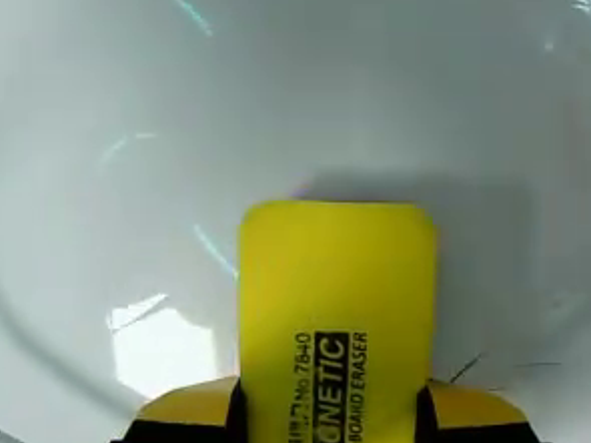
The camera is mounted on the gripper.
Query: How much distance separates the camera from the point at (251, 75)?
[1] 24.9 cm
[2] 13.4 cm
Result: 2
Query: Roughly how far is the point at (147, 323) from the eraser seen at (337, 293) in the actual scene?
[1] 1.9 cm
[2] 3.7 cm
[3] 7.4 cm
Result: 3
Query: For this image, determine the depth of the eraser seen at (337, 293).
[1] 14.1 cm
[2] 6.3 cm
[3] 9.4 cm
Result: 3
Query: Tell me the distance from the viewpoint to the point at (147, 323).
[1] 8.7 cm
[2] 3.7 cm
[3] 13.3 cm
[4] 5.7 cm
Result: 3
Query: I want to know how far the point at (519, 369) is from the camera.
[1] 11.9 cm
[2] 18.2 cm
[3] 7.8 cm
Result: 1
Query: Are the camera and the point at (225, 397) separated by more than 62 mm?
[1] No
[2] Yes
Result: 2
